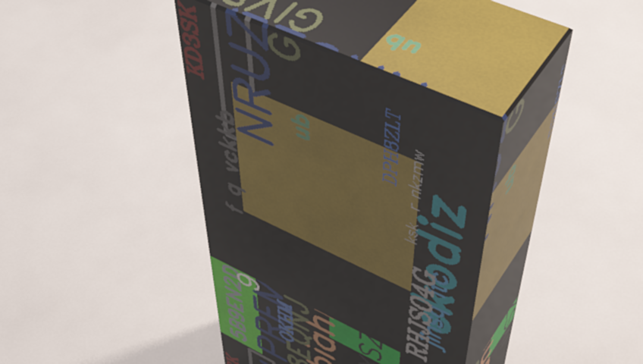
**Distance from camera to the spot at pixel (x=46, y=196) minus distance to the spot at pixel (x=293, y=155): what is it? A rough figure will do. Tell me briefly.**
By about 7 inches.

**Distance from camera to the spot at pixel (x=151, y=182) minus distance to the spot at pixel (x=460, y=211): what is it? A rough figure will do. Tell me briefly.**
By about 8 inches.

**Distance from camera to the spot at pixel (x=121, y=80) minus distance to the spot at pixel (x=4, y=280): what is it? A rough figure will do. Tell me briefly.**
By about 3 inches.

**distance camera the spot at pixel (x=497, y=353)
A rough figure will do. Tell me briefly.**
13 inches from the camera.

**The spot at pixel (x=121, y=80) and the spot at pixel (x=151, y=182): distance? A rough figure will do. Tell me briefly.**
Somewhere around 3 inches.

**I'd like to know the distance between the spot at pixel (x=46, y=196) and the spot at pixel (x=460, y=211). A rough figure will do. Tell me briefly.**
Around 10 inches, point to point.

